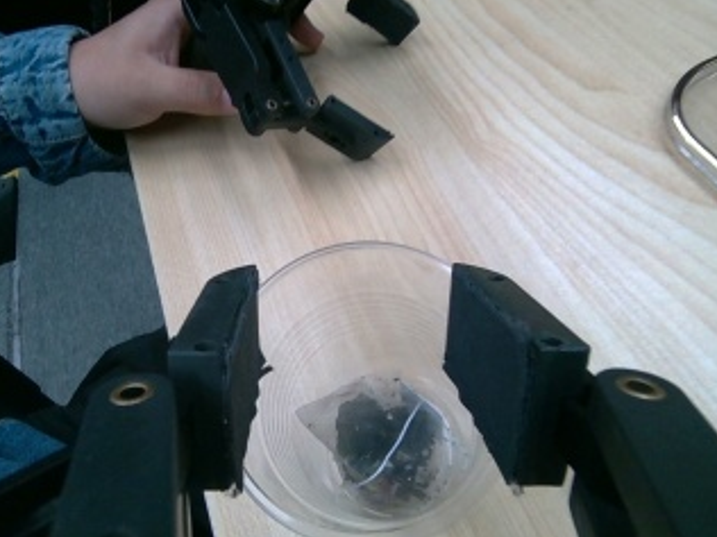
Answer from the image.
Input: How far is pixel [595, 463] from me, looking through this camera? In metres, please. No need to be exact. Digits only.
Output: 0.07
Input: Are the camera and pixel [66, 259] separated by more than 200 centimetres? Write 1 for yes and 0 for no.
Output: 0
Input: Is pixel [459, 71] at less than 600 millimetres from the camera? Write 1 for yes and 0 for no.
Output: 1
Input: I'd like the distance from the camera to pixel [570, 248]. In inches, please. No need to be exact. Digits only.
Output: 9
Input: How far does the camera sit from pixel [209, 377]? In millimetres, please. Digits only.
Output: 69
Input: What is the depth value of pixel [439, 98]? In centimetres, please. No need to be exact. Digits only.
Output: 28
